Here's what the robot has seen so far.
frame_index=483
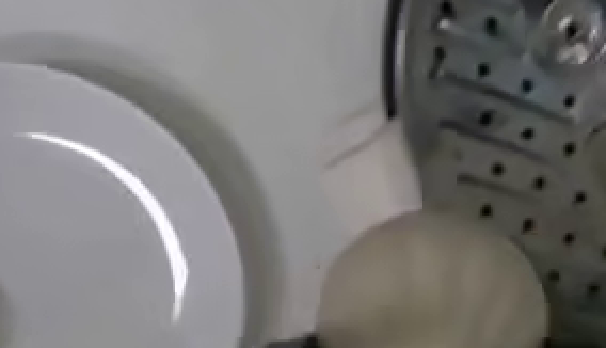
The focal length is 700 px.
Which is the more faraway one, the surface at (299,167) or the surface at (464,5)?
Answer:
surface at (299,167)
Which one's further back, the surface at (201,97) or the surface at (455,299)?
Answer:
surface at (201,97)
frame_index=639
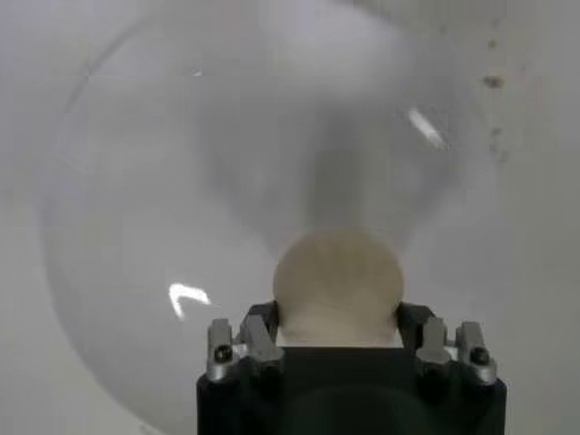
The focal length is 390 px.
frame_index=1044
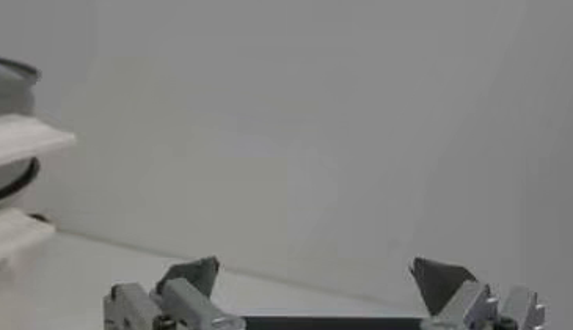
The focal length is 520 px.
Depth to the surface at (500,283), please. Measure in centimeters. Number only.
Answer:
54.5
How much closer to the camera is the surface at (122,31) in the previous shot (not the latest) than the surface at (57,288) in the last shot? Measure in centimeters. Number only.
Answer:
23.5
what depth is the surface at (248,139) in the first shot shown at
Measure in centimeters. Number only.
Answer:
51.2
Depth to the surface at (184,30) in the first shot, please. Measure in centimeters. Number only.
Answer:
49.9
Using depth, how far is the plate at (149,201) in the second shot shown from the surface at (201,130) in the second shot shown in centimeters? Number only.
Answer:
6.2
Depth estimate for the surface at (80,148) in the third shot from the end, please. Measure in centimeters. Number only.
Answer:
50.8
